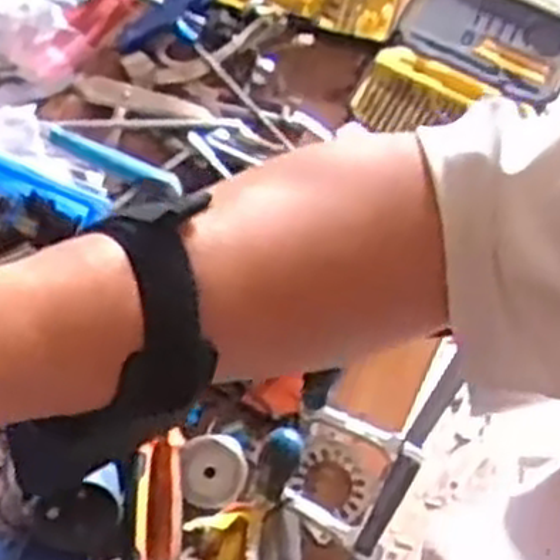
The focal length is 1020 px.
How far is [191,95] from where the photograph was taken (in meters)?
1.079

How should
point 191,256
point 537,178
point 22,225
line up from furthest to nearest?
1. point 22,225
2. point 537,178
3. point 191,256

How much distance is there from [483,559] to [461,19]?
90.9cm

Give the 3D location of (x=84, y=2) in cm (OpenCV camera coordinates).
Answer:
(-21.6, -30.7, 113.1)

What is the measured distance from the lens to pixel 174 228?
0.332 metres

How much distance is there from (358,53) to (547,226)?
80.3cm

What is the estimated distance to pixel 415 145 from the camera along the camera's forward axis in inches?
16.08

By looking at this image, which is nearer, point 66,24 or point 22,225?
point 22,225

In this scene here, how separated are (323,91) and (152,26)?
0.645 feet

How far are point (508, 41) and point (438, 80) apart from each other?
11.3 centimetres

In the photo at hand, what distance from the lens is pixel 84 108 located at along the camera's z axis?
1082mm

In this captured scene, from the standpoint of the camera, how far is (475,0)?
45.99 inches

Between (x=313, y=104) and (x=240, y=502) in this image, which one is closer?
(x=240, y=502)

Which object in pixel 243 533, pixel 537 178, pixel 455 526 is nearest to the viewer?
pixel 537 178

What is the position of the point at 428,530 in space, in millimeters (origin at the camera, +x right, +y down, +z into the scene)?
(242, 409, 1658)

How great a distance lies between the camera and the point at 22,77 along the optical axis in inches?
42.68

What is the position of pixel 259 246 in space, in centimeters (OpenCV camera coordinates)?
(-0.7, -1.2, 35.2)

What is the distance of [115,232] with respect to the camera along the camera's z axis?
331mm

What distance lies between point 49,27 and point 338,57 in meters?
0.316

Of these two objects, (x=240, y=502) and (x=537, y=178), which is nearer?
(x=537, y=178)

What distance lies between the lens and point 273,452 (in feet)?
2.465

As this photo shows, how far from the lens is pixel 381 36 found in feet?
3.769

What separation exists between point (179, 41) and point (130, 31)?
2.29 inches
